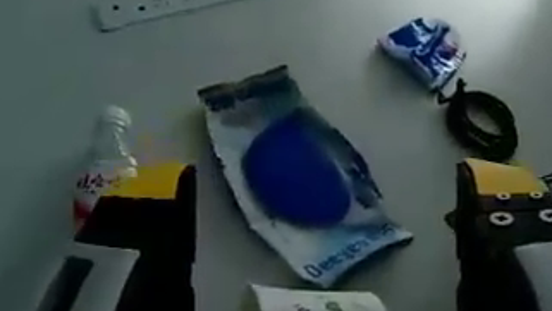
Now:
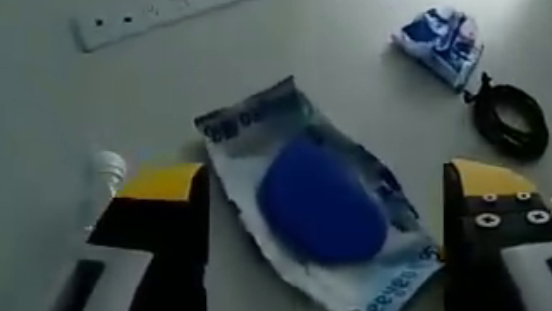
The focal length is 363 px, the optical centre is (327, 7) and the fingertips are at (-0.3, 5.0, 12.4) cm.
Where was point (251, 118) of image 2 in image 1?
[246, 95]
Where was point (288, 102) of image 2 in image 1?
[279, 86]
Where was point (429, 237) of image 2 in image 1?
[385, 216]
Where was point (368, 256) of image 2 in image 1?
[331, 223]
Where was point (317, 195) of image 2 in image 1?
[293, 165]
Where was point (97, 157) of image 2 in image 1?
[105, 111]
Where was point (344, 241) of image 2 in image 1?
[311, 207]
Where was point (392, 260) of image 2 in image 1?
[352, 230]
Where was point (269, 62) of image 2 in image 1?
[264, 52]
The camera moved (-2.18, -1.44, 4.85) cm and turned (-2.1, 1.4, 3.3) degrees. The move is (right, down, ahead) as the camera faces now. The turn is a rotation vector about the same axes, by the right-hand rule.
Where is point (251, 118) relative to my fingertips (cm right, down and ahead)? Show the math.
In image 1: (246, 95)
Lens distortion: small
With the camera's turn undone = (246, 95) rotated by (2.1, -1.4, -3.3) degrees = (242, 86)
Shift in y = 86 - 118 = -32 px
Pixels from centre = 86 - 7 = 79 px
Depth = (focal length * move down - pixels from centre * move ahead) / shift = (363 * (-1.44) - 79 * 4.85) / (-32) = (-522.72 - 383.15) / (-32) = -905.87 / (-32) = 28.3 cm
Right of the camera ≈ -6.2 cm
Down from the camera ≈ 9.0 cm
Offset = (right, down, depth) - fingertips = (-6.2, 9.0, 28.3) - (-0.3, 5.0, 12.4) = (-5.9, 4.0, 15.9) cm
Between the fingers? no
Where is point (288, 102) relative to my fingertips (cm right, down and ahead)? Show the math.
In image 1: (279, 86)
Lens distortion: small
With the camera's turn undone = (279, 86) rotated by (2.1, -1.4, -3.3) degrees = (275, 75)
Shift in y = 75 - 102 = -27 px
Pixels from centre = 75 - 7 = 68 px
Depth = (focal length * move down - pixels from centre * move ahead) / shift = (363 * (-1.44) - 68 * 4.85) / (-27) = (-522.72 - 329.8) / (-27) = -852.52 / (-27) = 31.6 cm
Right of the camera ≈ -3.5 cm
Down from the camera ≈ 8.5 cm
Offset = (right, down, depth) - fingertips = (-3.5, 8.5, 31.6) - (-0.3, 5.0, 12.4) = (-3.2, 3.5, 19.2) cm
Between the fingers? no
